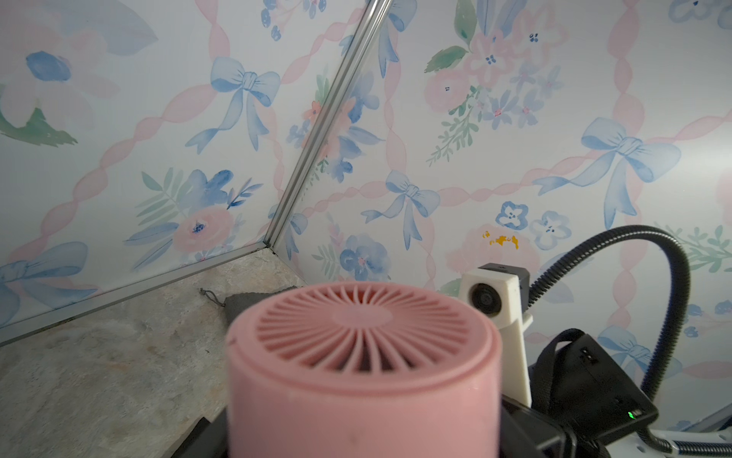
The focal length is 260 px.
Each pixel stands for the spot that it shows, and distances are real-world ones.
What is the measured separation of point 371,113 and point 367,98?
0.118 feet

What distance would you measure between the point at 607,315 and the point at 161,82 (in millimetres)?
848

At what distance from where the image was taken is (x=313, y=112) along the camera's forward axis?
0.634 m

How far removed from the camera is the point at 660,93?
0.428 meters

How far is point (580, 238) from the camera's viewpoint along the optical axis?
0.507 meters

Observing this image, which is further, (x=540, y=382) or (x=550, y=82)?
(x=550, y=82)

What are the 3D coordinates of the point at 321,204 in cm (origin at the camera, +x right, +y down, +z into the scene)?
(-11.4, -7.7, 73.6)

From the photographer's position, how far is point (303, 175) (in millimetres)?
716

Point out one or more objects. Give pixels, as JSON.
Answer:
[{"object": "grey pouch", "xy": [245, 303]}]

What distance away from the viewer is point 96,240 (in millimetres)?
393

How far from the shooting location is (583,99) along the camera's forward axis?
1.544 ft

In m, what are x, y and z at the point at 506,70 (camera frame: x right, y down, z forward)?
(0.290, -0.303, 0.510)

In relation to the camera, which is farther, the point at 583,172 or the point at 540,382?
the point at 583,172

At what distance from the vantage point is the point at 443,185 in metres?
0.596

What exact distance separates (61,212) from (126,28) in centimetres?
23.4

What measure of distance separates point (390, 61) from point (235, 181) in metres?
0.437

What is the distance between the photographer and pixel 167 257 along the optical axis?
1.720ft

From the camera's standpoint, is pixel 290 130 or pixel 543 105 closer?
pixel 543 105
